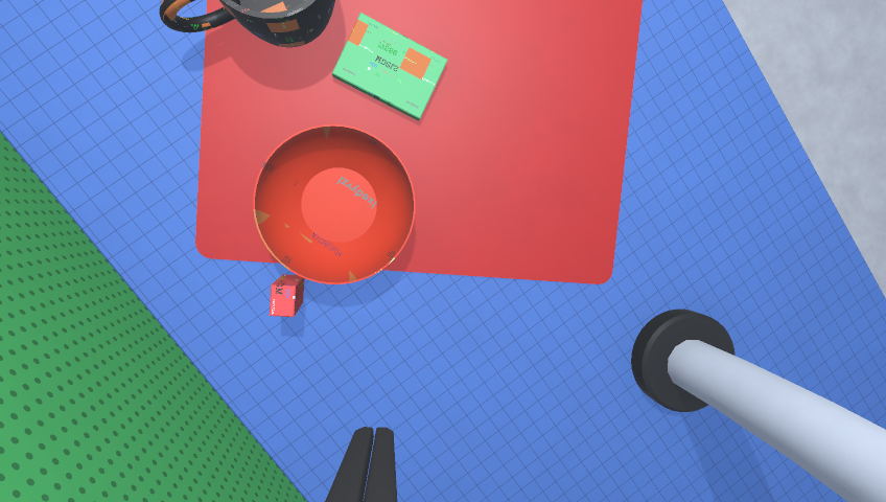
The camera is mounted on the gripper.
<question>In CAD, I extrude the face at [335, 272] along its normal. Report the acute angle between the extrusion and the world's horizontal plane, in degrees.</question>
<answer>About 23°.</answer>
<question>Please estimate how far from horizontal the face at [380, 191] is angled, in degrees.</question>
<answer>About 43°.</answer>
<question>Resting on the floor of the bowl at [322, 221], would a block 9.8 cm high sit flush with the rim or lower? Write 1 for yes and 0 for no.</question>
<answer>0</answer>
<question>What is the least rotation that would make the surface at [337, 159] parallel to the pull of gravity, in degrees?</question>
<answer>About 46°.</answer>
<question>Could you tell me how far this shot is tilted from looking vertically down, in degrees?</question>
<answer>About 10°.</answer>
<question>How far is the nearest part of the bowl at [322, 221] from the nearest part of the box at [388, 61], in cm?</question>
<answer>About 4.3 cm.</answer>
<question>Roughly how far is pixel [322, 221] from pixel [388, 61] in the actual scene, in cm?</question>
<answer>About 13.5 cm.</answer>
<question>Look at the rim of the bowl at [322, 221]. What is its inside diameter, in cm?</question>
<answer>About 11.1 cm.</answer>
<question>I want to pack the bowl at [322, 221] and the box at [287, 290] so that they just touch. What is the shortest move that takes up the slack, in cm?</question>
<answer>About 0.8 cm.</answer>
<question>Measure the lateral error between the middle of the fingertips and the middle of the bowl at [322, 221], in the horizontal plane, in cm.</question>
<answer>About 6.5 cm.</answer>
